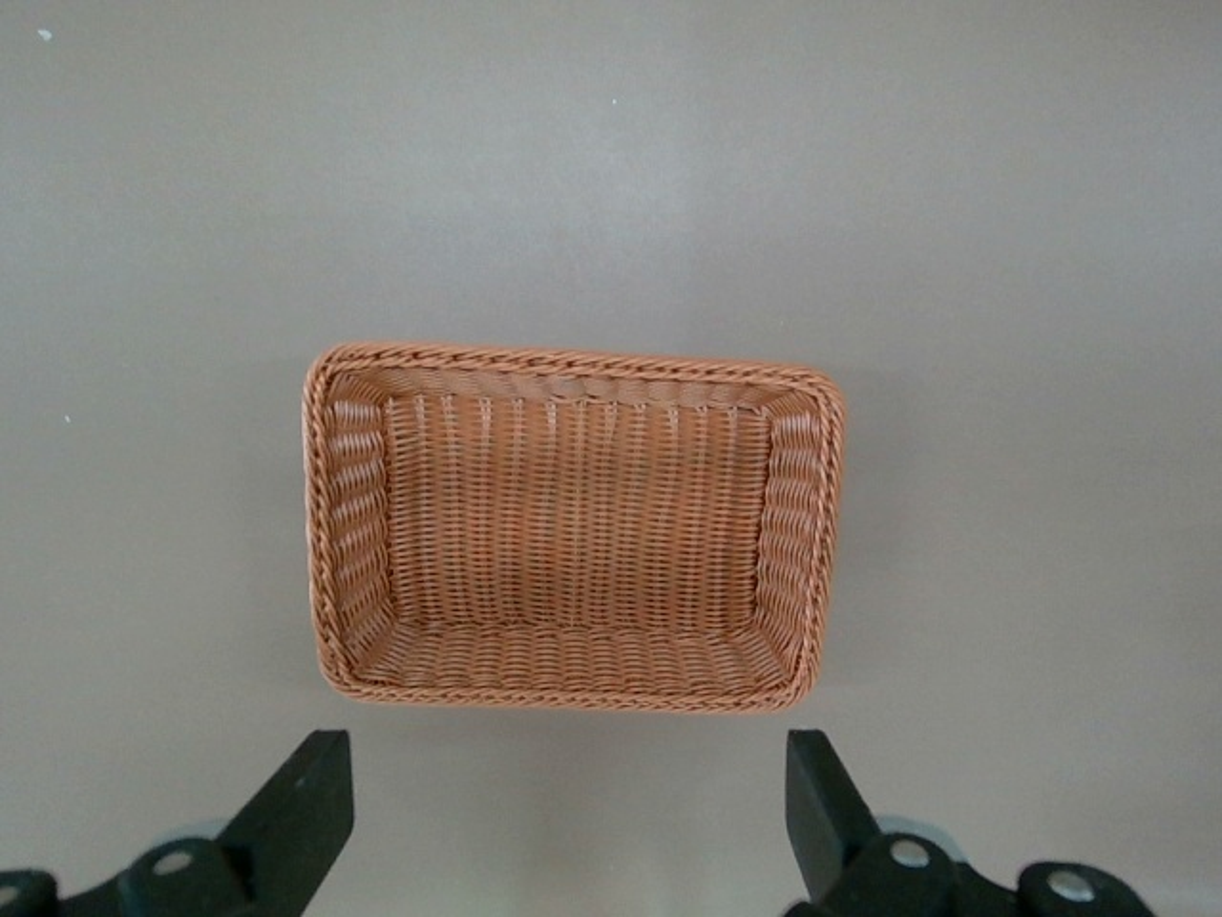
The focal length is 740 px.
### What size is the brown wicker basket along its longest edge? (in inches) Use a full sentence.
The true length of the brown wicker basket, not its pixel size, is 13.4 inches.

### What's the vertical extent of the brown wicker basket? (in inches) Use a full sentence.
The brown wicker basket rises 2.4 inches from the work surface.

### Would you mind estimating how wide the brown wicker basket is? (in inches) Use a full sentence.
In reality, the brown wicker basket is 9.5 inches wide.

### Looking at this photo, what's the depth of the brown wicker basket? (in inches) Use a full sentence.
The brown wicker basket sits 21.2 inches from the camera.

